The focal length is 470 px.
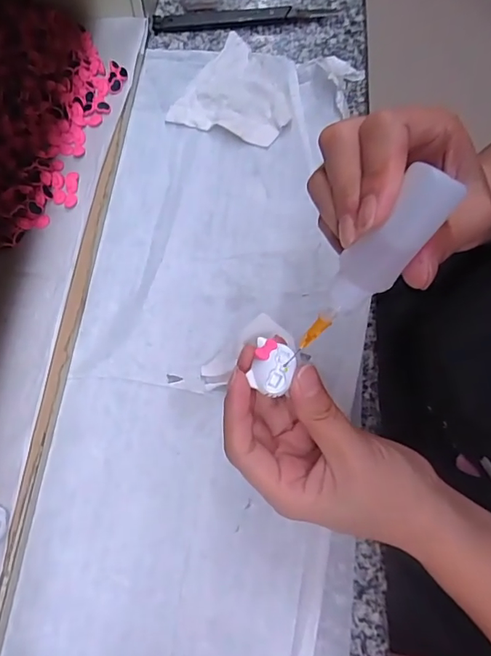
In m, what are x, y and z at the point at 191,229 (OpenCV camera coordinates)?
(-0.043, -0.075, 0.347)

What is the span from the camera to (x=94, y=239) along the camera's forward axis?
1.082 ft

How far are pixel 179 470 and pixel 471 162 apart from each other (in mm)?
228

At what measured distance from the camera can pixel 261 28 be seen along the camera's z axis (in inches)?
16.16

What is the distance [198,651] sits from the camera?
27.2 cm

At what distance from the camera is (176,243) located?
13.42 inches

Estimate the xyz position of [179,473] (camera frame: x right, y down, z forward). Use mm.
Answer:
(-43, 91, 297)

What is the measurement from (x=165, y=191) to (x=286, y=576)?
27.4cm

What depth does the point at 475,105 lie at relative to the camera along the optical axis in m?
1.62

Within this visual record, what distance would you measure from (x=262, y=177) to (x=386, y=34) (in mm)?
1509

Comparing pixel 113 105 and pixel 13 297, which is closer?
pixel 13 297

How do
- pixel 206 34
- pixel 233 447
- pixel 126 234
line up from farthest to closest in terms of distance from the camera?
pixel 206 34
pixel 126 234
pixel 233 447

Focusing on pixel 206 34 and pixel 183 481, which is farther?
pixel 206 34

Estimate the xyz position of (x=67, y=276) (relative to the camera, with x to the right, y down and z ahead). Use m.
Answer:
(-0.126, -0.036, 0.312)

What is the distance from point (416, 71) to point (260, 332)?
1.61 metres

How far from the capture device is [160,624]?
0.900 feet

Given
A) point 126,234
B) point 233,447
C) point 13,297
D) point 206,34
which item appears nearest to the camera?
point 233,447

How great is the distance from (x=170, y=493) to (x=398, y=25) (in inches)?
68.21

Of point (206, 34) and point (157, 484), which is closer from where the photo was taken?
point (157, 484)

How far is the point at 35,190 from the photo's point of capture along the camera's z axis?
32.2 cm

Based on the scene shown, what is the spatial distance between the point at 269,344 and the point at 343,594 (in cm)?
16.3

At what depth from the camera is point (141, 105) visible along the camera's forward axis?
38.2 centimetres

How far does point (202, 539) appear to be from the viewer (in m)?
0.29
